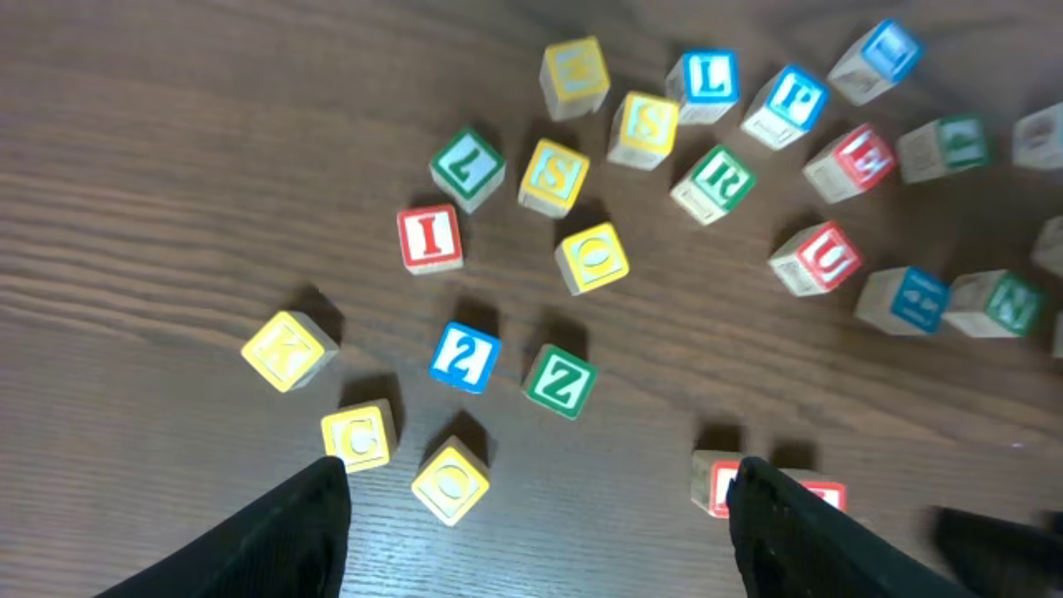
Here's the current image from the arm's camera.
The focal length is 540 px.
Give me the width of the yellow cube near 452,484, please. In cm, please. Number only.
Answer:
3.4
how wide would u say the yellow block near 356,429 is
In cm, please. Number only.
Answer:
3.4
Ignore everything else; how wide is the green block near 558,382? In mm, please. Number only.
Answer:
32
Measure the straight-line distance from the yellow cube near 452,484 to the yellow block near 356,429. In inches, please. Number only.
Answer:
2.2
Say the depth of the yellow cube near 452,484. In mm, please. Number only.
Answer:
274
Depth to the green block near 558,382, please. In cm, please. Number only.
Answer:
28.1
